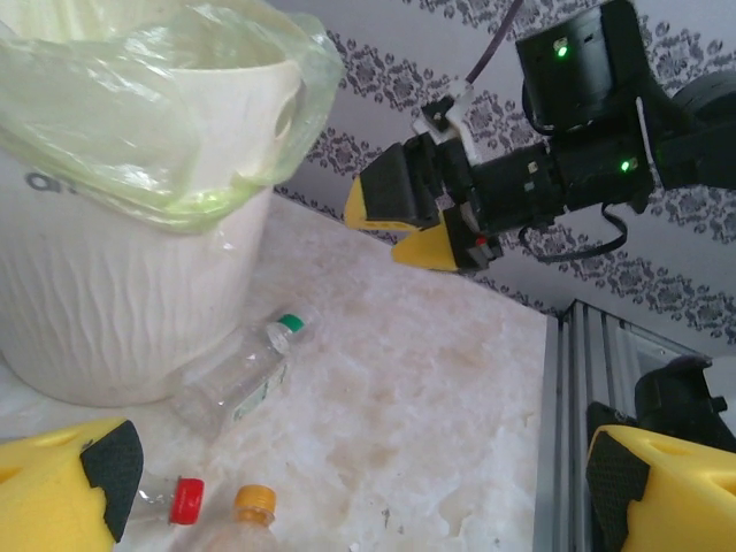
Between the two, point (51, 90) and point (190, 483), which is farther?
point (190, 483)

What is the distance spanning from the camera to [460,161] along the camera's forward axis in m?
0.315

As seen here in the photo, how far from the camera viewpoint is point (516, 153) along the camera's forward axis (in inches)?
12.71

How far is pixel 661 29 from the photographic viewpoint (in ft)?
1.654

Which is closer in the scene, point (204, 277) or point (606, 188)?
point (606, 188)

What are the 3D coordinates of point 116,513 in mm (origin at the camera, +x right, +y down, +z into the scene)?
(-47, 46, 87)

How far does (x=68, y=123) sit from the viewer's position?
0.682 feet

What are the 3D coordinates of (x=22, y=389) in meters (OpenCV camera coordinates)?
(-0.288, 0.093, 0.381)

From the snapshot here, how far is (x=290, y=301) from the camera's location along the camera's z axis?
0.546 meters

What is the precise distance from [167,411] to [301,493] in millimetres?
139

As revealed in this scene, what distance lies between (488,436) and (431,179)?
0.978 feet

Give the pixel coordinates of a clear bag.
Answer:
(174, 104)

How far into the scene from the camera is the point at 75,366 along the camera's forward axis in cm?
34.5

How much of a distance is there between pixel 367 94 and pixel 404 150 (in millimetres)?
399

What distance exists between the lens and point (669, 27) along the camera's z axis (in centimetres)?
50.0

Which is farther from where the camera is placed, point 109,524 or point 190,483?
point 190,483

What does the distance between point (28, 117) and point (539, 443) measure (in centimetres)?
50.6

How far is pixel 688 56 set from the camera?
1.666ft
